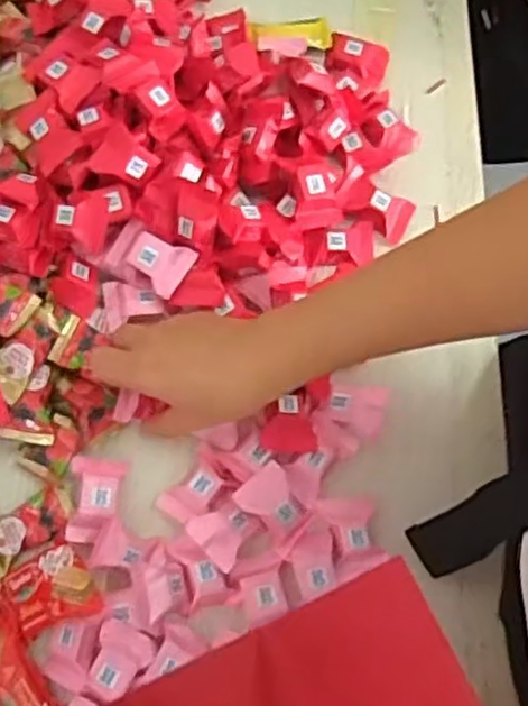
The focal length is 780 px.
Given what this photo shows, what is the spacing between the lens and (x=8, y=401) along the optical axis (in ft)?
1.558

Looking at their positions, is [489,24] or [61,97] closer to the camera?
[61,97]

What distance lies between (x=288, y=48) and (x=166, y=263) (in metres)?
0.212

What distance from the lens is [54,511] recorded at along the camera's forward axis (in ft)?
1.575

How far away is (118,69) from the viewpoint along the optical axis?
0.513 metres

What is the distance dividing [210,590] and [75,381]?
155 millimetres

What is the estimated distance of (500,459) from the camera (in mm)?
520

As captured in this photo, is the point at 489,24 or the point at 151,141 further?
the point at 489,24

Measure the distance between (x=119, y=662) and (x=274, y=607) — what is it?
0.096 m

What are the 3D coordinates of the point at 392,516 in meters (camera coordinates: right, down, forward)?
(0.077, 0.100, 0.502)

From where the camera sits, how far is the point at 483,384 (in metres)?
0.543

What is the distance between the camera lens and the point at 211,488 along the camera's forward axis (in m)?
0.491

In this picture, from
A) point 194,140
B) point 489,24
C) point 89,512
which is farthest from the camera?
point 489,24

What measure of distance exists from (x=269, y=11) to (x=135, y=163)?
211 mm

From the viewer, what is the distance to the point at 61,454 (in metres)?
0.482

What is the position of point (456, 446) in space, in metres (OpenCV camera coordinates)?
(0.120, 0.059, 0.525)

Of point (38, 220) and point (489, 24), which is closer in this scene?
point (38, 220)

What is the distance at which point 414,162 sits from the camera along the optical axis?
0.585m

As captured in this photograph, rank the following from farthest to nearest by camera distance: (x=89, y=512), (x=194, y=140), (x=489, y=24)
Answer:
(x=489, y=24)
(x=194, y=140)
(x=89, y=512)

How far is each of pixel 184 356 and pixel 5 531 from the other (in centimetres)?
16.1

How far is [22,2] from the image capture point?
0.572m

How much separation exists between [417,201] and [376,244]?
50 millimetres

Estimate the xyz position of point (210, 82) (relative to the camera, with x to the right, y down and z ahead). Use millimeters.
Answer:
(-39, -191, 540)
